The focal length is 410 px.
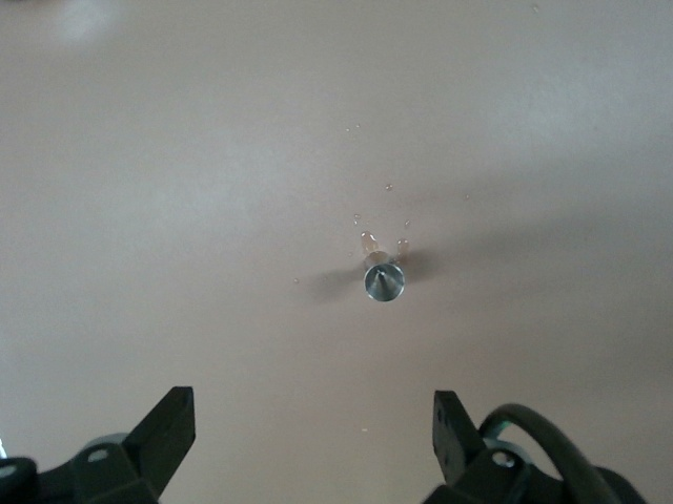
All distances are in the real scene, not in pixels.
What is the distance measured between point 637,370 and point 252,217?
62.3cm

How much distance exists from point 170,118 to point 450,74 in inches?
15.50

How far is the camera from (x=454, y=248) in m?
0.592

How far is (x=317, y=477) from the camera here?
25.97 inches

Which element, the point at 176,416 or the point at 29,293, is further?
the point at 29,293

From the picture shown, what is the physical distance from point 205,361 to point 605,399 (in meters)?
0.621

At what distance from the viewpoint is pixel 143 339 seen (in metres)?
0.629

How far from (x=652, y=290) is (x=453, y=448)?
631 millimetres

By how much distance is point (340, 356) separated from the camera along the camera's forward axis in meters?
0.623

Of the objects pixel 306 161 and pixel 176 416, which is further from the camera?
pixel 306 161

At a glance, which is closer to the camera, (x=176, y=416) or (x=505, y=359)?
(x=176, y=416)

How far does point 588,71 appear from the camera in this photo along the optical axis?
54.6cm

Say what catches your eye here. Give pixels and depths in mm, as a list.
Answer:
- small metal measuring cup [383,280]: 495 mm

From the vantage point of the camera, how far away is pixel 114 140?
58.0 cm

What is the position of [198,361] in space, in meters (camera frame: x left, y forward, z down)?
(0.220, 0.632, 0.164)

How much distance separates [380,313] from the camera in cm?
61.0

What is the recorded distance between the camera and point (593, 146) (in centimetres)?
56.2

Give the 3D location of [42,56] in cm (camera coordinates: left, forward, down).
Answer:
(41.4, 56.4, -28.0)
